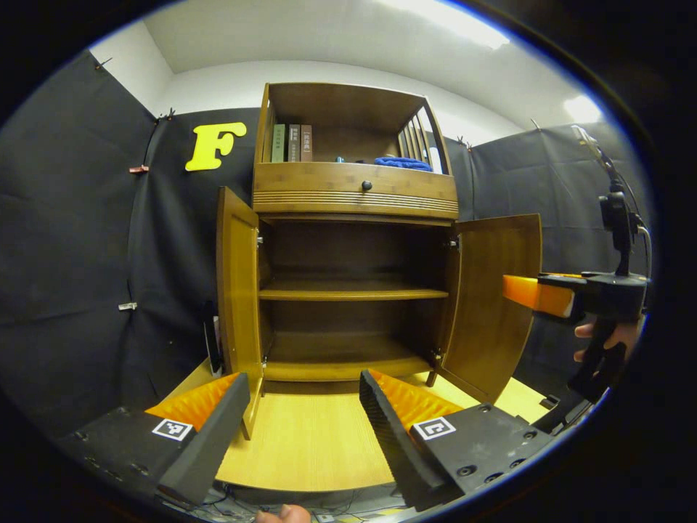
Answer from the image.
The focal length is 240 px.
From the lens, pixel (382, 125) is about 87.3 centimetres away.
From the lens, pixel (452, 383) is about 54.6 centimetres away.
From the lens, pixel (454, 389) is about 63.0 centimetres away.
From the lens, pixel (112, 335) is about 52.9 centimetres away.
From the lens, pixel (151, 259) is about 76.6 centimetres away.
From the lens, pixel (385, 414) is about 8.8 centimetres away.
